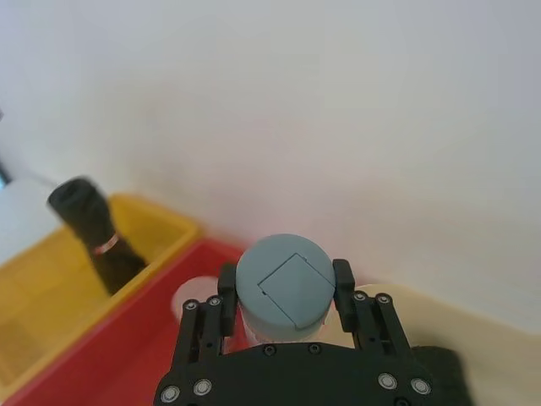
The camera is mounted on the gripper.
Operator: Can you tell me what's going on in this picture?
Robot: A black gripper is around an object with a round grey-blue top, with yellow, red and cream bins beside a pale wall.
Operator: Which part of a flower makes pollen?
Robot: The anther
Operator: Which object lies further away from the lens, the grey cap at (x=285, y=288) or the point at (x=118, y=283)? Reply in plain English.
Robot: the point at (x=118, y=283)
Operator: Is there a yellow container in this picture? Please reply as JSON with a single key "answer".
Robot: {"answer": "yes"}
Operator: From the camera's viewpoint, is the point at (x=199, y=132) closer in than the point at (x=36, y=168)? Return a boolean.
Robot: True
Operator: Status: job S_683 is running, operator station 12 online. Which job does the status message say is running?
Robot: The job that is running is S_683.
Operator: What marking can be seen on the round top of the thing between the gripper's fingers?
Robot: A thin dark square outline
